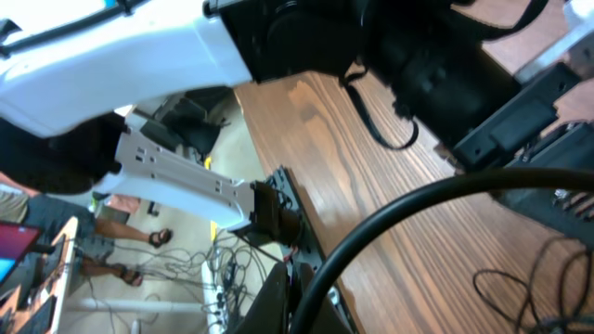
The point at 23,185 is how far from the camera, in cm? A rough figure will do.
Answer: Looks like 25 cm.
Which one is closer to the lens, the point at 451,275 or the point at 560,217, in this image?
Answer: The closer one is the point at 560,217.
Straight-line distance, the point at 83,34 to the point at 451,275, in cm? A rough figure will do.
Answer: About 45 cm.
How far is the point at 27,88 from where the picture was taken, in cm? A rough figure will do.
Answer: Approximately 19 cm.
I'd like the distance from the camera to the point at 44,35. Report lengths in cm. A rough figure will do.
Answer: 19 cm.
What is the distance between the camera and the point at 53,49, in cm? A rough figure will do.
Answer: It's 18 cm away.
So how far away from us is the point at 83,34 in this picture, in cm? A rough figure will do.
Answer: Its depth is about 18 cm.
